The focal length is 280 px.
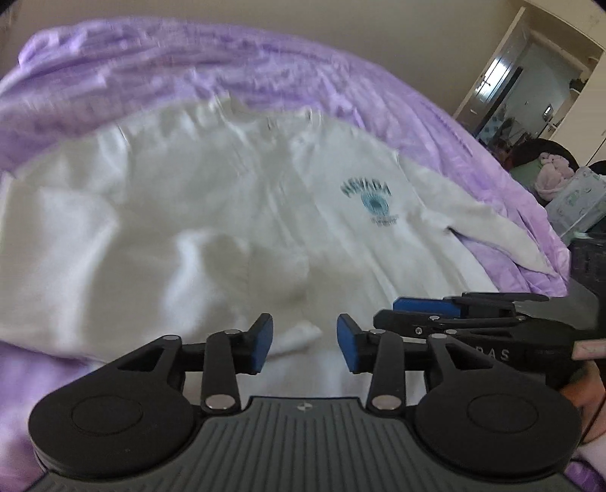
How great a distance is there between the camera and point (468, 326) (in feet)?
0.488

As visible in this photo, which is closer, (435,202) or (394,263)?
(394,263)

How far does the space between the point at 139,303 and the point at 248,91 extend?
1.504 ft

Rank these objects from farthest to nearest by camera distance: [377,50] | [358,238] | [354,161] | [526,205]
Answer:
1. [377,50]
2. [526,205]
3. [354,161]
4. [358,238]

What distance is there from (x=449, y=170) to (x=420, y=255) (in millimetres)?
384

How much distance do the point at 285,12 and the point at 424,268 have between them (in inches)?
71.28

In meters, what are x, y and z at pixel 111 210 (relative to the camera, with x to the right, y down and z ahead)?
(-0.170, -0.038, 0.207)

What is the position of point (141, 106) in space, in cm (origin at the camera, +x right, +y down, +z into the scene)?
(-23.3, -21.3, 31.8)

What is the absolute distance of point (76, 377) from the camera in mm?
122

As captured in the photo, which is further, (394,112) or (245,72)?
(394,112)

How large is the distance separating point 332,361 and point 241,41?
3.105ft

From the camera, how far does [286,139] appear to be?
1.350 feet

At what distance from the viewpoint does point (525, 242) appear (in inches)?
21.69

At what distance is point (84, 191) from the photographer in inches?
8.53

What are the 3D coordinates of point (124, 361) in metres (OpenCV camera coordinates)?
(-0.056, 0.034, 0.070)

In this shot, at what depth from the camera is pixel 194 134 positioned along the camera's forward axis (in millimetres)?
329

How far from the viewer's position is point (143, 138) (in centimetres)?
28.7

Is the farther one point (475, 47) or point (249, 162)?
point (475, 47)

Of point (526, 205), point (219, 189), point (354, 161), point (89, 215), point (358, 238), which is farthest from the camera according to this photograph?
point (526, 205)

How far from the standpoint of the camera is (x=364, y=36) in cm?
154.6

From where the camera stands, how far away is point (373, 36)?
5.138 ft

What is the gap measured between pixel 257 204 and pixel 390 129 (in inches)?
18.53

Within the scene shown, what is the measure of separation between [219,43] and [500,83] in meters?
3.148
